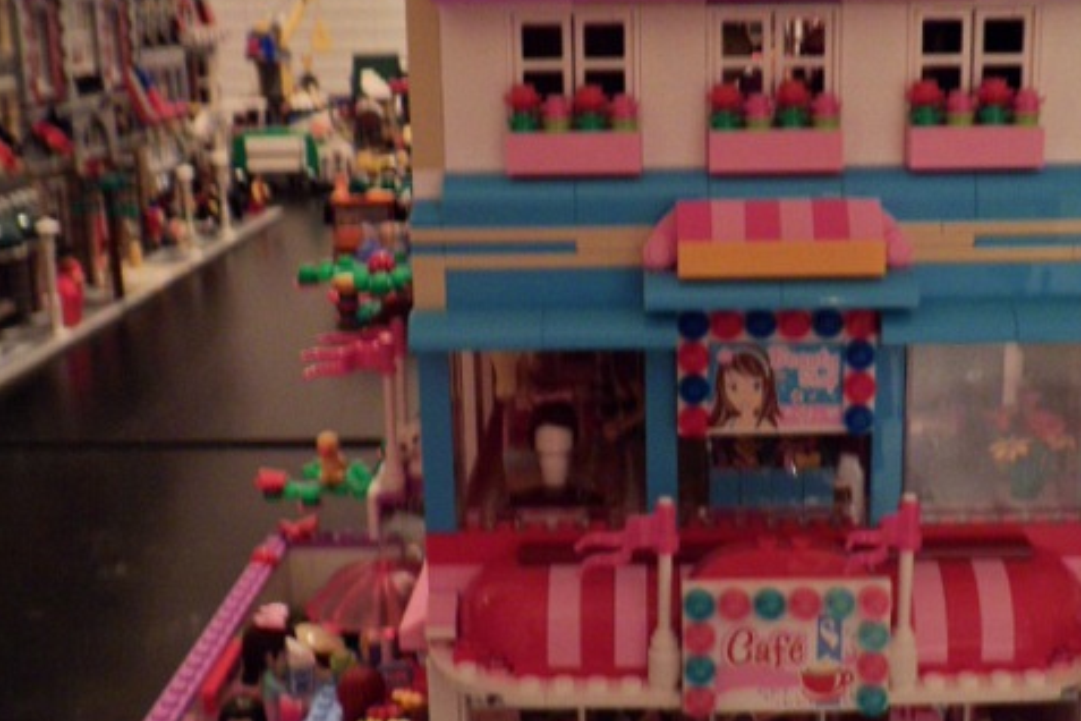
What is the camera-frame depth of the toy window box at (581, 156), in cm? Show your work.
Edge pixels: (504, 155), (641, 154)
Real size across the line of sight ~ 3.3 cm
Size in the image = sqrt((641 - 504)**2 + (155 - 154)**2) = 137 px
Focal length ~ 1410 px
Depth = focal length * real size / size in the image = 1410 * 3.3 / 137 = 34.0 cm
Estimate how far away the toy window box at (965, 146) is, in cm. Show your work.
Edge pixels: (904, 149), (1044, 149)
Real size across the line of sight ~ 3.4 cm
Size in the image = 1044 - 904 = 140 px
Depth = focal length * real size / size in the image = 1410 * 3.4 / 140 = 34.2 cm
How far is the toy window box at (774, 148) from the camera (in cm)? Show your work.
Edge pixels: (706, 153), (843, 151)
Real size across the line of sight ~ 3.3 cm
Size in the image = sqrt((843 - 706)**2 + (153 - 151)**2) = 137 px
Depth = focal length * real size / size in the image = 1410 * 3.3 / 137 = 34.0 cm
